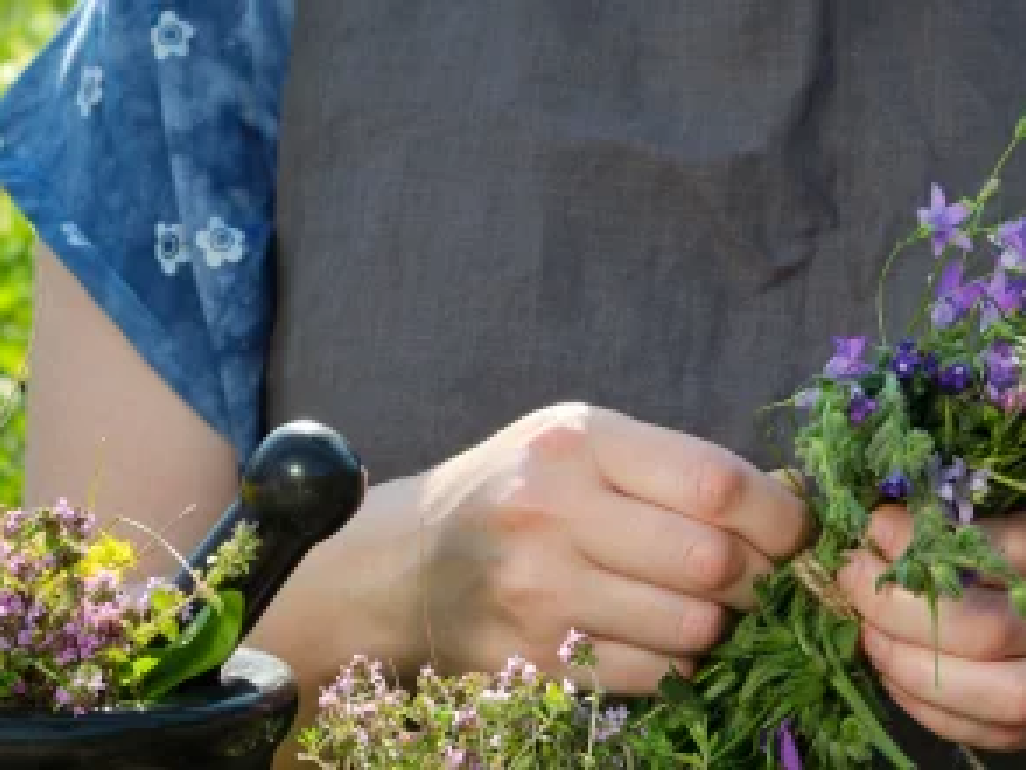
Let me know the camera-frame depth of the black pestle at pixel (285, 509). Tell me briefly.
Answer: Approximately 110 cm.
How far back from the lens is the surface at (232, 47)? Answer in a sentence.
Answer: The camera is 151 cm from the surface at (232, 47).
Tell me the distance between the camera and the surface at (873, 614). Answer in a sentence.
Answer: It's 122 cm away.
